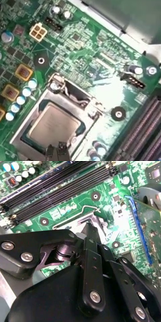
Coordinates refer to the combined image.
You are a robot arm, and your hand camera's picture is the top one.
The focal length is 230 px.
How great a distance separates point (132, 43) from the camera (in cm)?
19.9

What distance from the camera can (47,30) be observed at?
17.6 cm

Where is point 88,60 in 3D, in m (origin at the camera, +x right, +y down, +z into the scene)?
(0.006, -0.016, 0.186)

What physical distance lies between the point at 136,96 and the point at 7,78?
0.341 feet

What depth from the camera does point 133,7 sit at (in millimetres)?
146

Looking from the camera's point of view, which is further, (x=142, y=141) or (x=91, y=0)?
(x=142, y=141)

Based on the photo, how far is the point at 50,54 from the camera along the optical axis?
0.179 meters

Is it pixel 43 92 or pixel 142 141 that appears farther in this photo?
pixel 142 141

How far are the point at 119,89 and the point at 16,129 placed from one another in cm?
8.7

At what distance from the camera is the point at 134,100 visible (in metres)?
0.197

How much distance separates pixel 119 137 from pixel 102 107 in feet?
0.095

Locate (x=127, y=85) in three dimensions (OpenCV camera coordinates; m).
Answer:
(0.037, 0.003, 0.194)

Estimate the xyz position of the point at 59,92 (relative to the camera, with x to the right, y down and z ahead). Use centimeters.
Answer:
(-1.7, 0.9, 17.9)

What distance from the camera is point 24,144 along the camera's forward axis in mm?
178

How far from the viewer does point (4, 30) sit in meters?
0.168

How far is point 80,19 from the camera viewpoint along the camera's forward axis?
181mm

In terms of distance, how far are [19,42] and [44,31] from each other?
2.2 cm

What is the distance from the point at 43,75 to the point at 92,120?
5.3cm

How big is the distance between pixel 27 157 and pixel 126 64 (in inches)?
4.21

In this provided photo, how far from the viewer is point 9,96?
0.170 meters

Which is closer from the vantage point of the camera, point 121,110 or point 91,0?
point 91,0
